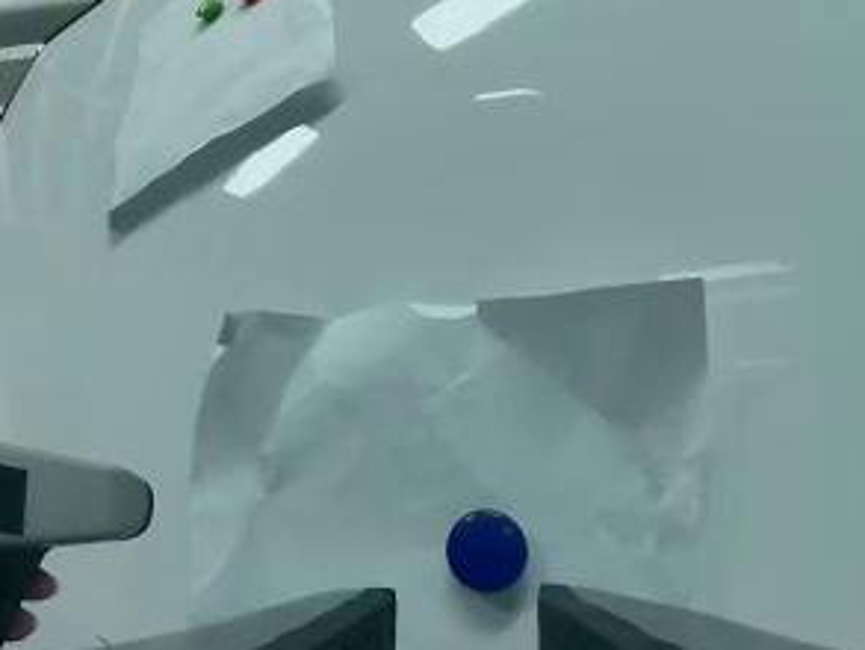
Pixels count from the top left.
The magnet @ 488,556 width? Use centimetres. 2.8
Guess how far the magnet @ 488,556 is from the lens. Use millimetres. 150
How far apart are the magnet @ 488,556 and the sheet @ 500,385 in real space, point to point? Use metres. 0.063
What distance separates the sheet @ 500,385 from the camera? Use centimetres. 16.8
